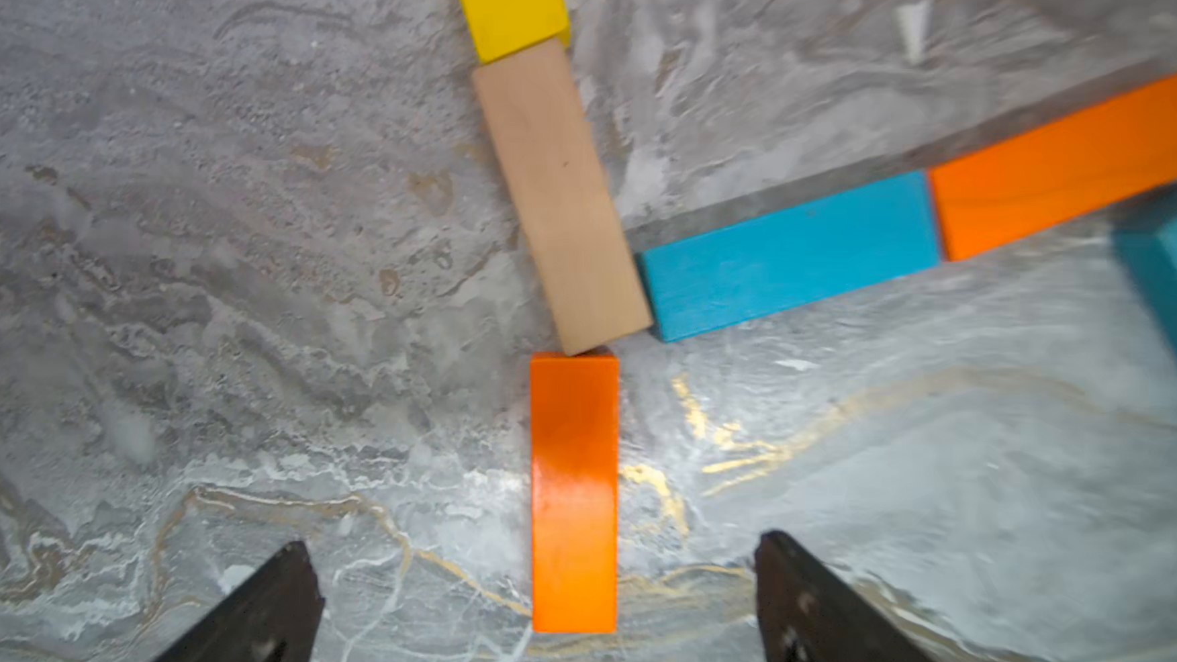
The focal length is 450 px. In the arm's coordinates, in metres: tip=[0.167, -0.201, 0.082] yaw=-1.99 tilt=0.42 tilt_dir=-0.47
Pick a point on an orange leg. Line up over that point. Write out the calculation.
Orange leg: pixel (575, 492)
Going straight down, the gripper lands at: (533, 456)
Error right in the image ≈ 0.012 m
Error up in the image ≈ -0.011 m
Image right, in the arm's axes = (cos(yaw), sin(yaw)) = (cos(-1.99), sin(-1.99)) = (-0.407, -0.913)
Image up, in the arm's axes = (-sin(yaw), cos(yaw)) = (0.913, -0.407)
Move = error right · image right + error up · image up = 0.012 · (-0.407, -0.913) + (-0.011) · (0.913, -0.407) = (-0.015, -0.006) m
New position = tip + move = (0.167, -0.201) + (-0.015, -0.006) = (0.152, -0.207) m
Length of the move = √((-0.015)² + (-0.006)²) = 0.016 m
Lined up before the move (within 0.02 m)? 0.016 < 0.02, so yes
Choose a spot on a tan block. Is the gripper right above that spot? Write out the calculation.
Tan block: pixel (558, 193)
Going straight down, the gripper lands at: (533, 456)
Error right in the image ≈ 0.007 m
Error up in the image ≈ 0.078 m
Image right, in the arm's axes = (cos(yaw), sin(yaw)) = (cos(-1.99), sin(-1.99)) = (-0.407, -0.913)
Image up, in the arm's axes = (-sin(yaw), cos(yaw)) = (0.913, -0.407)
Move = error right · image right + error up · image up = 0.007 · (-0.407, -0.913) + 0.078 · (0.913, -0.407) = (0.068, -0.038) m
New position = tip + move = (0.167, -0.201) + (0.068, -0.038) = (0.235, -0.239) m
Length of the move = √(0.068² + (-0.038)²) = 0.078 m
Lined up (within 0.02 m)? 0.078 ≥ 0.02, so no
